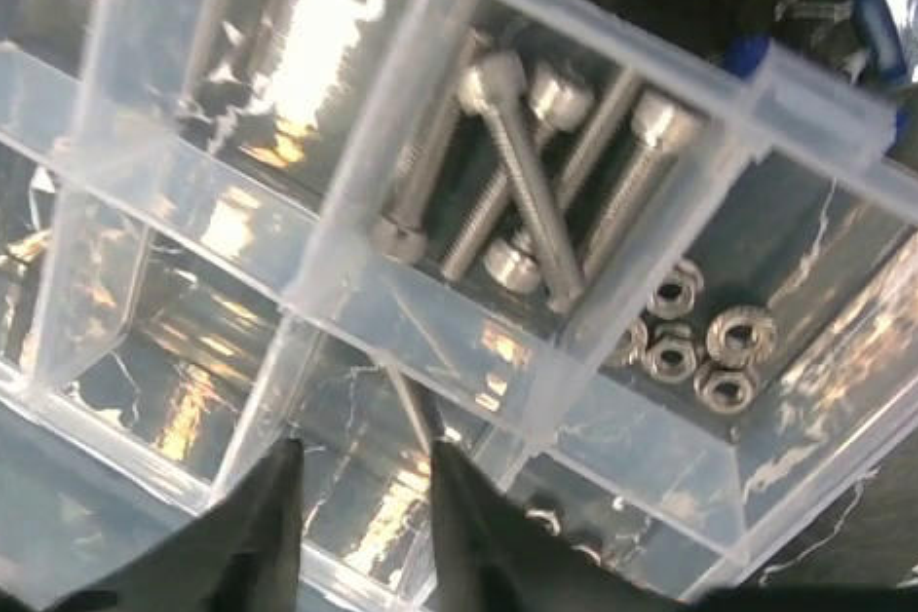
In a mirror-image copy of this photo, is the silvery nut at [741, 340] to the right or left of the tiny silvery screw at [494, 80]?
Left.
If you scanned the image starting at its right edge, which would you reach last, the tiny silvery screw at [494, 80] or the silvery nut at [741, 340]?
The tiny silvery screw.
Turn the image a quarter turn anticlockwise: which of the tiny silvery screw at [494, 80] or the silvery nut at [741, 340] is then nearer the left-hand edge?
The tiny silvery screw.
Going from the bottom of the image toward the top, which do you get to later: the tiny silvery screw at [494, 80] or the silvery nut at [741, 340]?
The tiny silvery screw.
